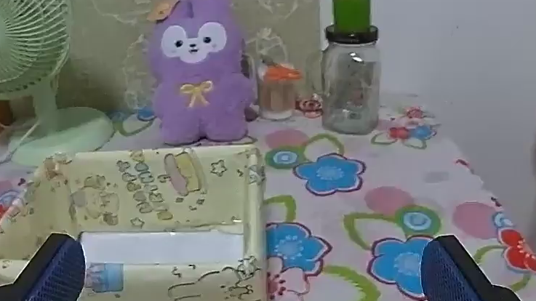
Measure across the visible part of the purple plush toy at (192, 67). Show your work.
Actual size ≈ 12.6 cm
Opposite edges: (152, 71), (241, 64)
Size in pixels = √((241 - 152)² + (71 - 64)²) = 89 px
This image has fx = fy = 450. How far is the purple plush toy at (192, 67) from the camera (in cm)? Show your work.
Depth = focal length · actual size / size in pixels = 450 · 12.6 / 89 = 63.7 cm
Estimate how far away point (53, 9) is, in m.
0.489
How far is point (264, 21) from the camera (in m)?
0.693
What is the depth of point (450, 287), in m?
0.088
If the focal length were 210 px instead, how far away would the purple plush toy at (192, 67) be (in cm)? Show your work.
Depth = focal length · actual size / size in pixels = 210 · 12.6 / 89 = 29.7 cm
